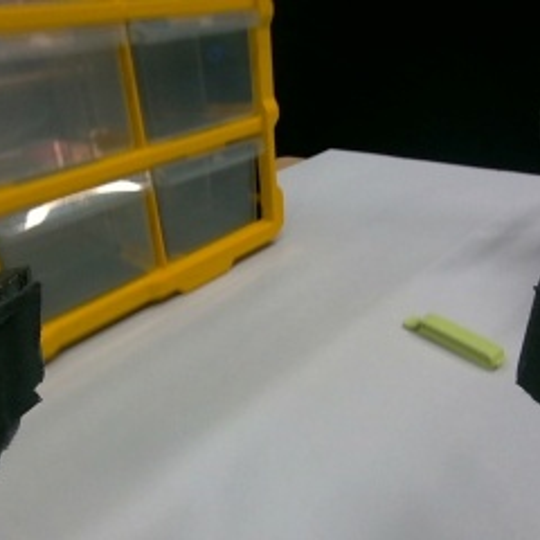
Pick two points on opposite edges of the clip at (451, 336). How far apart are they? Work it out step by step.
True span ~ 6.0 cm
Opposite edges: (411, 316), (502, 362)
Span in pixels = sqrt((502 - 411)**2 + (362 - 316)**2) = 102 px
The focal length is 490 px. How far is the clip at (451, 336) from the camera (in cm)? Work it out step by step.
Depth = focal length * true span / span in pixels = 490 * 6.0 / 102 = 28.8 cm
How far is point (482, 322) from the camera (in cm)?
32.7
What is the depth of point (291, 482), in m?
0.230
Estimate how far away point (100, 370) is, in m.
0.319
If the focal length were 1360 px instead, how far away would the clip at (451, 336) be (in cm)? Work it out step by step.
Depth = focal length * true span / span in pixels = 1360 * 6.0 / 102 = 80.0 cm
